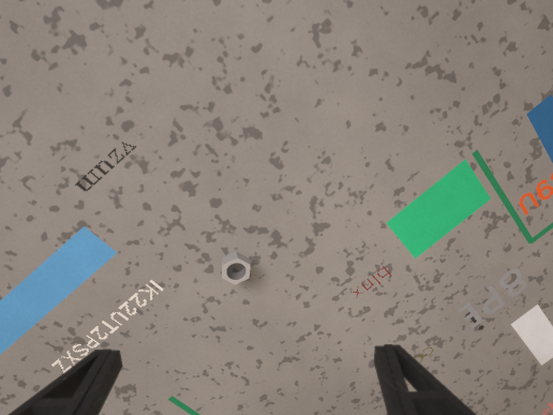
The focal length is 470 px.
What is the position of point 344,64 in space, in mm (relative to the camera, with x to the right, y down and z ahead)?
(22, -45, 149)

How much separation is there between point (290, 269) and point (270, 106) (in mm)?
62

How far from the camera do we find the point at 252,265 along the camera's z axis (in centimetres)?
17.3

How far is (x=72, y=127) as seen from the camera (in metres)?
0.14

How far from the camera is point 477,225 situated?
0.596 feet

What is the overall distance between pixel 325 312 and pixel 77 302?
9.2 centimetres

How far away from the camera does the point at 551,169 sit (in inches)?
6.97

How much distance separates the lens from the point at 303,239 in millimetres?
172

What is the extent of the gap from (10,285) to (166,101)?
82mm

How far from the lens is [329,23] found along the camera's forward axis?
5.64 inches

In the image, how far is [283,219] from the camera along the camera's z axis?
0.549ft

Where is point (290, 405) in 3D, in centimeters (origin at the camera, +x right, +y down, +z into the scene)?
(0.7, 8.7, 20.4)

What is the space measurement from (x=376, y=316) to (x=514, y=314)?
0.07 meters

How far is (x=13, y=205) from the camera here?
151 mm

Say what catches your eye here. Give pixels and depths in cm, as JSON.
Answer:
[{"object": "nut", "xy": [236, 276], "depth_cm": 17.1}]
